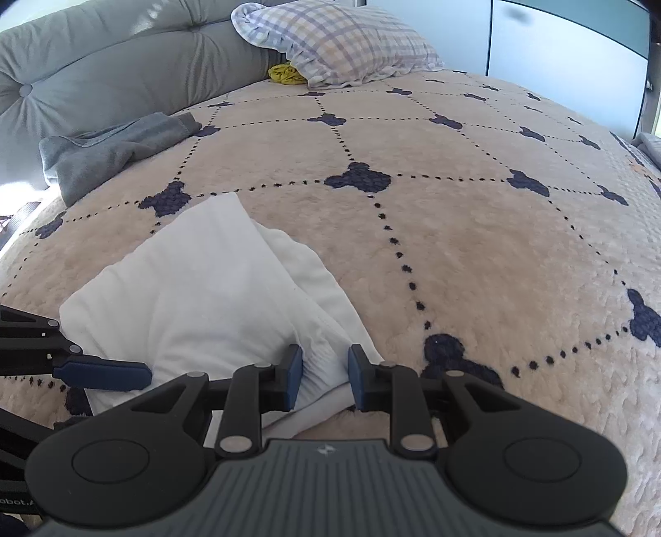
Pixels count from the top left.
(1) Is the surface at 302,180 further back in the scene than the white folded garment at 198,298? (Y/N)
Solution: Y.
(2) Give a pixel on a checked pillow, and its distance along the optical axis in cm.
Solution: 338,41, 60.8 centimeters
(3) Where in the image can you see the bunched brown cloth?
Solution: Not in the image.
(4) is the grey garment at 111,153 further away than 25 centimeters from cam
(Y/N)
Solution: Y.
